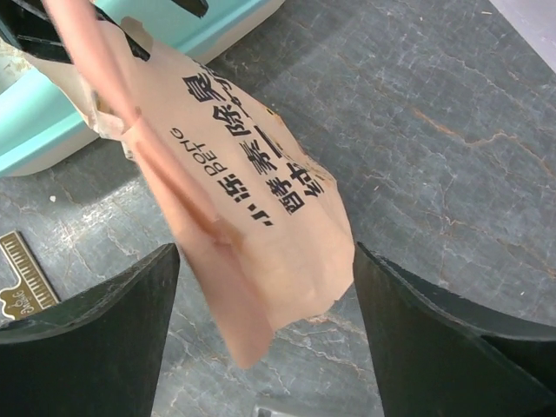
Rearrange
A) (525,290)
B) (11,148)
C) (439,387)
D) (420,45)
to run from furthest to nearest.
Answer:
1. (420,45)
2. (525,290)
3. (11,148)
4. (439,387)

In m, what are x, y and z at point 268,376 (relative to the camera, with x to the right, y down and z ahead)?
(-0.011, 0.178, 0.395)

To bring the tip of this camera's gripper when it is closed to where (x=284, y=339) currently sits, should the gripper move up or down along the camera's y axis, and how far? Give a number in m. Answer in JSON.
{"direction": "down", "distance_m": 0.122}

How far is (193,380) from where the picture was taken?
39.2cm

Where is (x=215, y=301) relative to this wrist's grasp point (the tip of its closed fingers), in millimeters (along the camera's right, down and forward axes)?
(-23, 23, 15)

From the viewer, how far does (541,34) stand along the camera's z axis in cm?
44.8

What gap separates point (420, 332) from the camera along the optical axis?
88 mm

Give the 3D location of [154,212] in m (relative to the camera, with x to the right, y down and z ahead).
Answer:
(-0.137, 0.004, 0.412)

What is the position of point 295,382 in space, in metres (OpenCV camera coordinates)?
(0.019, 0.185, 0.396)

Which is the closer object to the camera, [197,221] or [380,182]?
[197,221]

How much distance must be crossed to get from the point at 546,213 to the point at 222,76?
1.326ft

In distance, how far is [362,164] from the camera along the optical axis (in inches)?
16.84

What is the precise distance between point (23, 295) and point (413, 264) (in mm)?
418

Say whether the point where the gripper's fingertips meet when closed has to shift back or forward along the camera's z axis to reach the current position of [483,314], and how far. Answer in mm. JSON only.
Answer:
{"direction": "back", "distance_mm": 68}

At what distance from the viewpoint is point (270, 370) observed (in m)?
0.396

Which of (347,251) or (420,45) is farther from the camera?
(420,45)

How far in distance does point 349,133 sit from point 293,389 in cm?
28.8

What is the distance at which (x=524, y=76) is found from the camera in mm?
449

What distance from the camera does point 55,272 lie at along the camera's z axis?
1.310 feet

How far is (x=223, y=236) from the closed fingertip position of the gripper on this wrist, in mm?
28

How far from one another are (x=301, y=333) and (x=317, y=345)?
0.021 m

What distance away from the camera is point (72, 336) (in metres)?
0.069

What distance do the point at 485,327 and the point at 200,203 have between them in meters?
0.119

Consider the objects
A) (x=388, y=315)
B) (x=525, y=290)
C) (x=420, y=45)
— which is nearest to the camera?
(x=388, y=315)

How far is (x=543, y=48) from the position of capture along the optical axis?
0.451 meters

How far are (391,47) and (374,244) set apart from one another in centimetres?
23.5

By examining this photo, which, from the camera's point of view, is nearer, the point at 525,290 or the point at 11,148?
the point at 11,148
